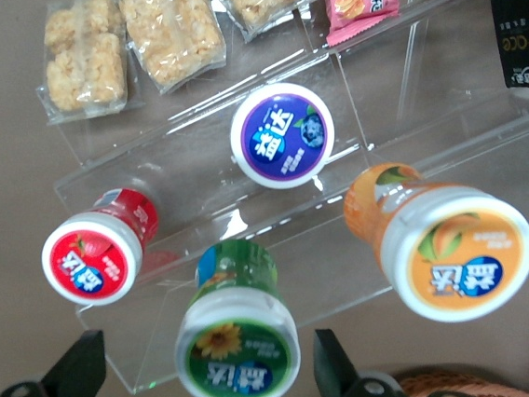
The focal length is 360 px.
Would the NumPy slice img[:, img.shape[1] // 2:] include the orange-lidded bottle at 445,252?
yes
If you widened the canvas to add room next to the green gum at 237,344 on the side away from the orange-lidded bottle at 445,252, which edge would you extend, left or right?
left
Which word, left or right, makes 'the red-lidded bottle at 96,256 is not to the ___ of the gripper' true from the camera's view?
right
